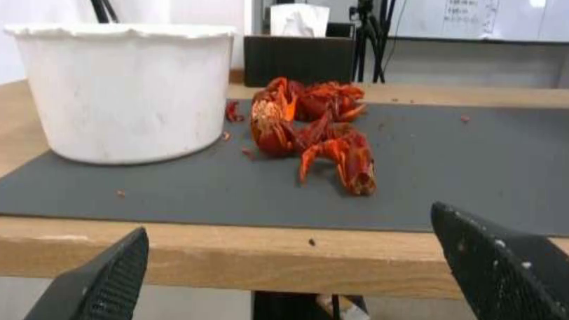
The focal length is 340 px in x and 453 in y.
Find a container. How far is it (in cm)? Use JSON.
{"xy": [127, 93], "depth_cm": 28.6}
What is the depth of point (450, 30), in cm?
247.5
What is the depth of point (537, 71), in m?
2.733
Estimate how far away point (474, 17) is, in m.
2.441
